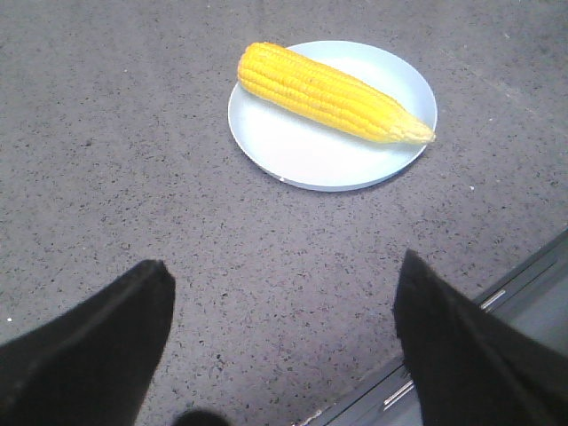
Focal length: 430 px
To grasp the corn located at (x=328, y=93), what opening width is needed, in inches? 1.8
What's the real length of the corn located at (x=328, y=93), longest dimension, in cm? 17.9
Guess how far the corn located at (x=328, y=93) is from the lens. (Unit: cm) 35.6
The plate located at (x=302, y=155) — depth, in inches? 14.7
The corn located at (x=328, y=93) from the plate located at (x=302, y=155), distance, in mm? 56
